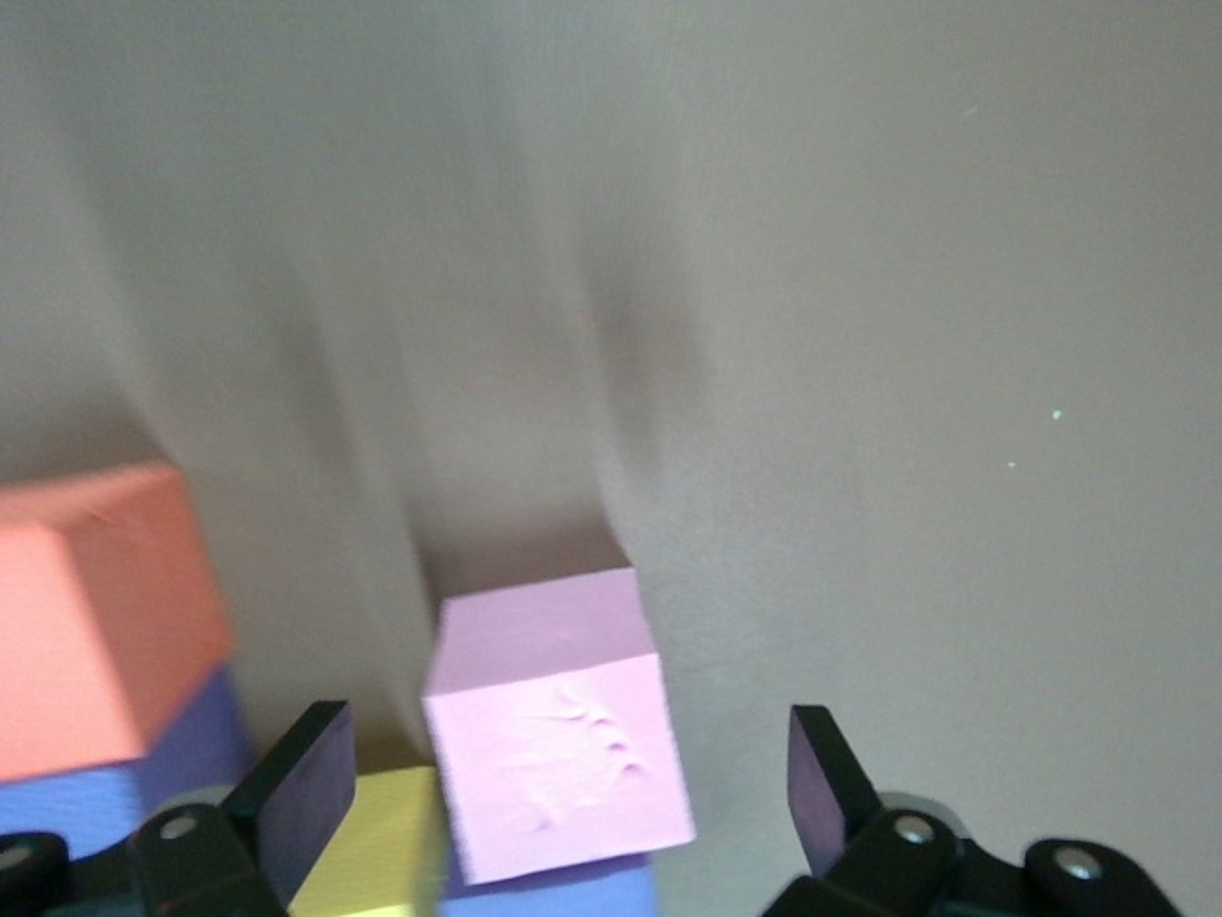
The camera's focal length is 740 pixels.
- the pink cube at (552, 730) width (real) (centimetres): 5
- max dimension of the pink cube at (552, 730) (centimetres): 8
- the pink cube at (552, 730) distance from lens (centimetres): 17
